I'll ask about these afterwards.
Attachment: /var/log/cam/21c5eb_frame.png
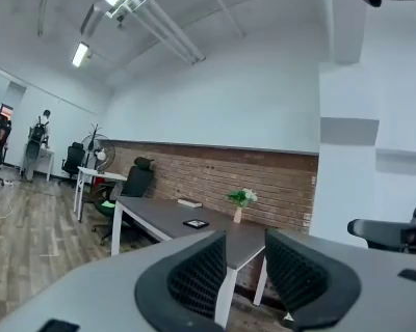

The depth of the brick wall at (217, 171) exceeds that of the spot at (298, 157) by 0.53 m.
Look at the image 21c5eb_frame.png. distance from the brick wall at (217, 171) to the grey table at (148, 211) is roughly 0.84 m
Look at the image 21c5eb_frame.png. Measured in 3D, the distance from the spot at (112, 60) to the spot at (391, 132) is 5.10 m.
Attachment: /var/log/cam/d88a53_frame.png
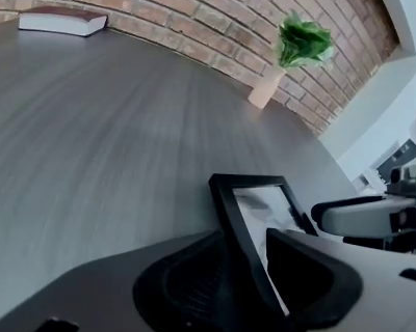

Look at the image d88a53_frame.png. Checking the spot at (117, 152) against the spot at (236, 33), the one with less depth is the spot at (117, 152).
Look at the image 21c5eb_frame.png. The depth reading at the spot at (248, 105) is 1.52 m.
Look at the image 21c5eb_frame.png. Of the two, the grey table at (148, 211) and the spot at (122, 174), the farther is the spot at (122, 174).
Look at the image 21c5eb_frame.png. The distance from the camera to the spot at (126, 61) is 3.23 m.
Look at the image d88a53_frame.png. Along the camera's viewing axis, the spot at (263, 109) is 0.44 m out.
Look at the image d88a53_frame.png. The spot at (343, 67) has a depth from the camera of 0.46 m.
